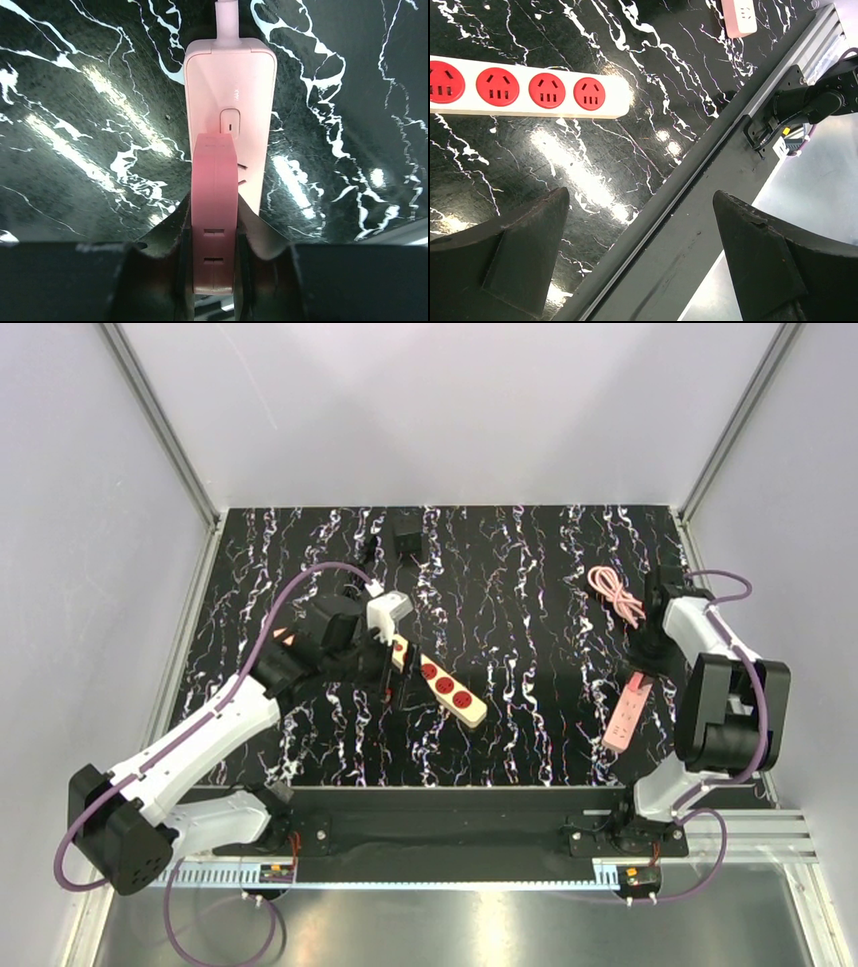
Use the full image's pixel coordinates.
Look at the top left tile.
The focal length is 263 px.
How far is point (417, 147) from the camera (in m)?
0.196
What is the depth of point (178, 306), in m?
0.083
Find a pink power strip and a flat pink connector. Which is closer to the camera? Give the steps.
Pink power strip: pixel (251, 100), depth ≈ 13.1 cm
Flat pink connector: pixel (214, 214), depth ≈ 9.9 cm
Comparison: 9.9 < 13.1
Closer: flat pink connector
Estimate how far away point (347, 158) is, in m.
0.197
